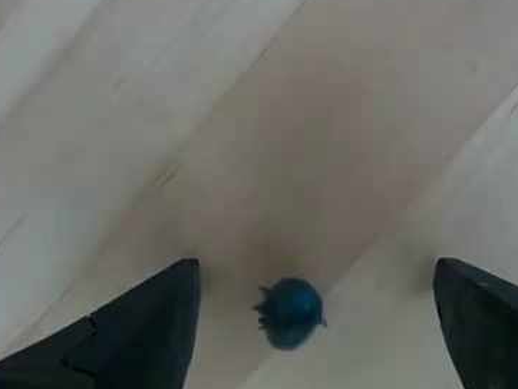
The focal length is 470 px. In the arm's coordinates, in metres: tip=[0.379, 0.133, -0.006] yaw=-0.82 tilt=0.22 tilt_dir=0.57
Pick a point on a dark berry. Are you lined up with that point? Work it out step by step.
Dark berry: pixel (292, 310)
Where the gripper would land: (305, 277)
Offset right in the picture ≈ -0.003 m
Offset up in the picture ≈ -0.008 m
Picture right, in the arm's axes = (cos(yaw), sin(yaw)) = (cos(-0.82), sin(-0.82)) = (0.682, -0.731)
Picture up, in the arm's axes = (-sin(yaw), cos(yaw)) = (0.731, 0.682)
Move = offset right * picture right + offset up * picture up = -0.003 * (0.682, -0.731) + (-0.008) * (0.731, 0.682) = (-0.008, -0.003) m
Goal = tip + move = (0.379, 0.133) + (-0.008, -0.003) = (0.371, 0.130) m
Length of the move = sqrt((-0.008)^2 + (-0.003)^2) = 0.009 m
Lined up (within 0.02 m)? 0.009 < 0.02, so yes
